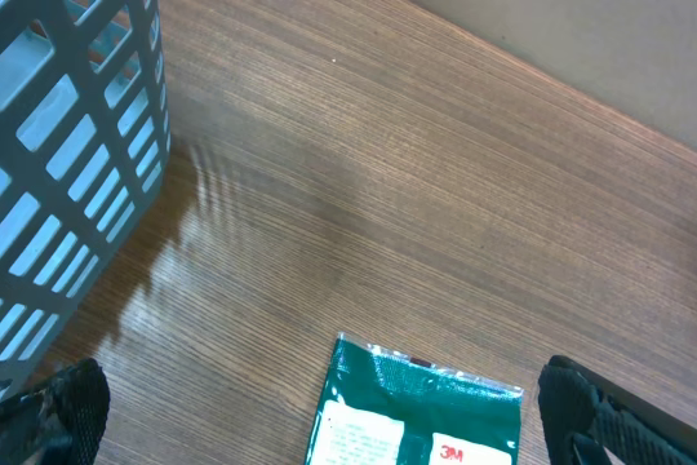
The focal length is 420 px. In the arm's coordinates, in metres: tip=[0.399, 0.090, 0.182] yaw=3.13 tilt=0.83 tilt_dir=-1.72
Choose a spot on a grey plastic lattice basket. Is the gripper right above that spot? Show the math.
Grey plastic lattice basket: pixel (43, 136)
Going straight down, the gripper lands at: (280, 390)
Error right in the image ≈ -0.094 m
Error up in the image ≈ 0.080 m
Image right, in the arm's axes = (cos(yaw), sin(yaw)) = (cos(3.13), sin(3.13)) = (-1.000, 0.012)
Image up, in the arm's axes = (-sin(yaw), cos(yaw)) = (-0.012, -1.000)
Move = error right * image right + error up * image up = -0.094 * (-1.000, 0.012) + 0.080 * (-0.012, -1.000) = (0.093, -0.081) m
Goal = tip + move = (0.399, 0.090) + (0.093, -0.081) = (0.492, 0.009) m
Distance to move = sqrt(0.093^2 + (-0.081)^2) = 0.123 m
Lined up (within 0.02 m)? 0.123 >= 0.02, so no
